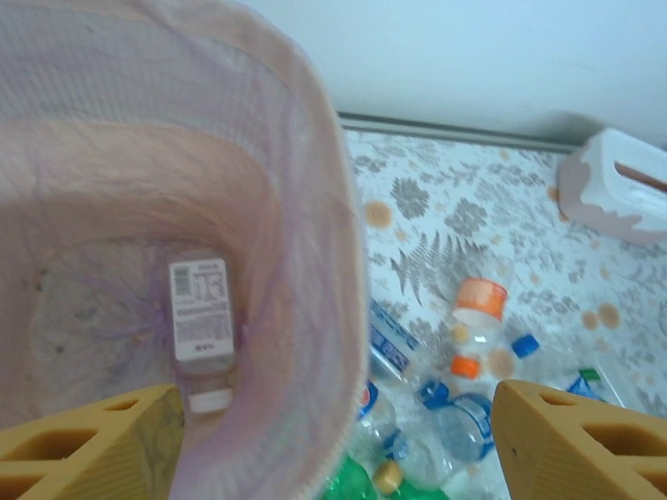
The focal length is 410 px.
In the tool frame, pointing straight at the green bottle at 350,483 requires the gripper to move down.
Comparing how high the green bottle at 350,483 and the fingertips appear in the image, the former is lower.
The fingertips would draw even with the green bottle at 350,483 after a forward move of 7.3 in.
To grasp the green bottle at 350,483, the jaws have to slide right.
